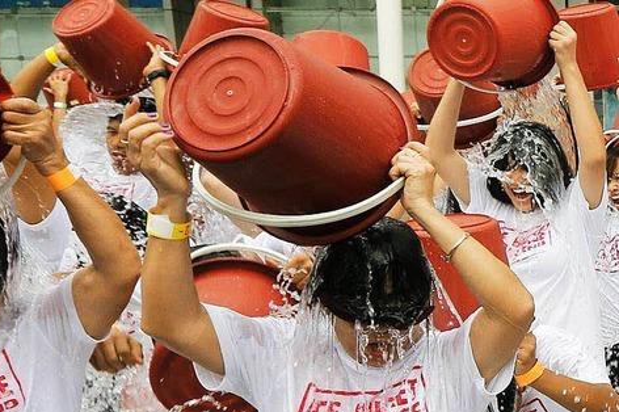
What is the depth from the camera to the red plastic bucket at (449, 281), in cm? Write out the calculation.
Opposite edges: (447, 214), (470, 315)
Actual size parallel to the image plane ≈ 22.5 cm
Size in pixels = sqrt((470 - 447)^2 + (315 - 214)^2) = 104 px
Focal length ≈ 2380 px
Distance from the camera = focal length * actual size / size in pixels = 2380 * 22.5 / 104 = 514.9 cm
